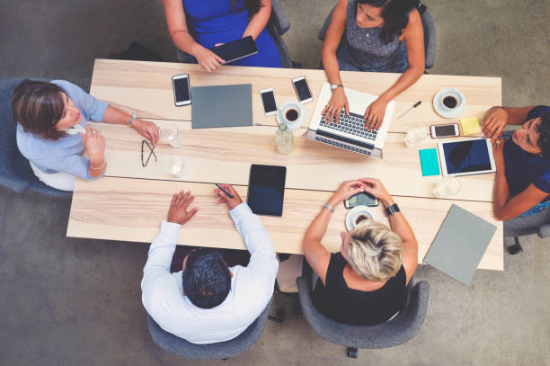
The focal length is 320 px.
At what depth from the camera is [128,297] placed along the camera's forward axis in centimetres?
242

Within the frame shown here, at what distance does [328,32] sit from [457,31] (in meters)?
1.54

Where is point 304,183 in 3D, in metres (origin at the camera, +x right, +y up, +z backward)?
(0.14, 0.00, -1.60)

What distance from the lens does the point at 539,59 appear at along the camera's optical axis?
263 centimetres

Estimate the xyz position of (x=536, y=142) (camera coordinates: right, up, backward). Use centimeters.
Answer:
(120, 18, -148)

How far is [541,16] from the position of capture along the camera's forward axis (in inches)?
106

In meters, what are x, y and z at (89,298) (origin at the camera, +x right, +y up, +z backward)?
(-1.39, -0.86, -2.44)

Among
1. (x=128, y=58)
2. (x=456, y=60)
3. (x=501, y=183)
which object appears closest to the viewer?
(x=501, y=183)

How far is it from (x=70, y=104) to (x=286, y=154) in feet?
3.46

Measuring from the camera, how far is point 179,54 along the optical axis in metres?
2.04

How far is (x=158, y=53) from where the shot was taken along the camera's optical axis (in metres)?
2.82

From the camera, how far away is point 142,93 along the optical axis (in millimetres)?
1741

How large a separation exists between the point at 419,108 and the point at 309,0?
177 centimetres

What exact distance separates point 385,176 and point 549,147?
28.0 inches

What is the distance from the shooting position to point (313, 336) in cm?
229

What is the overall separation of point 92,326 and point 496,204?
271 centimetres

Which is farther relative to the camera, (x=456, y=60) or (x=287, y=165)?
(x=456, y=60)

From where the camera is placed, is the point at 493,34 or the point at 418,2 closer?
the point at 418,2

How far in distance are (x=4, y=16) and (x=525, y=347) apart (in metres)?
4.96

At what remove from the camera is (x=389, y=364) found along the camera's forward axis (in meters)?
2.24

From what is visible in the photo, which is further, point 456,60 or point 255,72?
point 456,60

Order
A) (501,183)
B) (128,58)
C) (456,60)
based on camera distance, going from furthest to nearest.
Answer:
(456,60) → (128,58) → (501,183)

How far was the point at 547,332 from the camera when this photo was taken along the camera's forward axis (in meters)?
2.23
